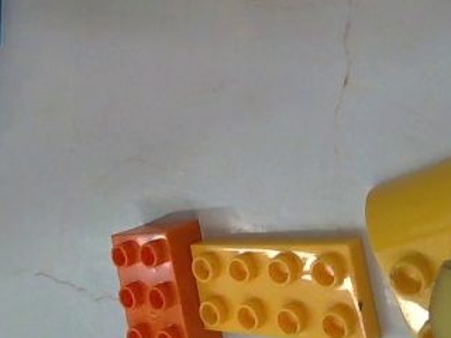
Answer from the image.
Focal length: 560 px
Suppose a light puff of air blows the yellow brick seen at (283, 290) slightly toward the camera's right. Do the yellow brick seen at (283, 290) and the orange brick seen at (157, 288) end up further apart or closer together? Answer: further apart
Turn the photo upside down with a half-turn. Is the yellow brick seen at (283, 290) then to the right or left of the orange brick seen at (157, 288)? Answer: left
